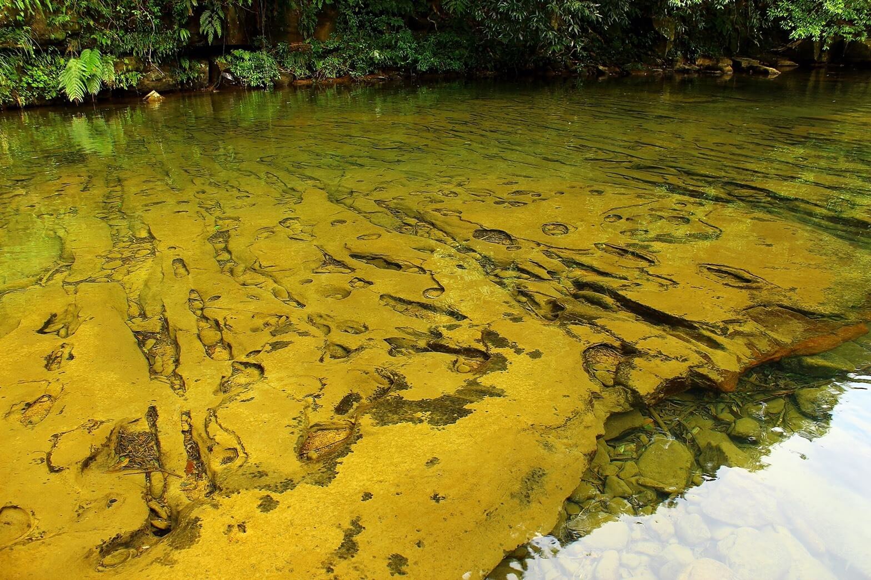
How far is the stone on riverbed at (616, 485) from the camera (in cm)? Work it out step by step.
Opposite edges: (604, 490), (631, 490)
Actual size ≈ 9.0 cm
Size in pixels = 631 - 604 = 27 px
Focal length ≈ 550 px
Depth = focal length · actual size / size in pixels = 550 · 9.0 / 27 = 183.3 cm
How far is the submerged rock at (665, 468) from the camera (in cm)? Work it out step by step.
Opposite edges: (664, 437), (664, 492)
Actual size ≈ 19.5 cm
Size in pixels = 492 - 437 = 55 px
Depth = focal length · actual size / size in pixels = 550 · 19.5 / 55 = 195.0 cm
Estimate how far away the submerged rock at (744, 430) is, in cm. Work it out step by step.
Opposite edges: (730, 431), (762, 431)
Actual size ≈ 12.4 cm
Size in pixels = 762 - 730 = 32 px
Depth = focal length · actual size / size in pixels = 550 · 12.4 / 32 = 213.1 cm
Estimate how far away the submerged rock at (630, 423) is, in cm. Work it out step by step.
Opposite edges: (602, 438), (649, 418)
Actual size ≈ 19.4 cm
Size in pixels = √((649 - 602)² + (438 - 418)²) = 51 px
Depth = focal length · actual size / size in pixels = 550 · 19.4 / 51 = 209.2 cm
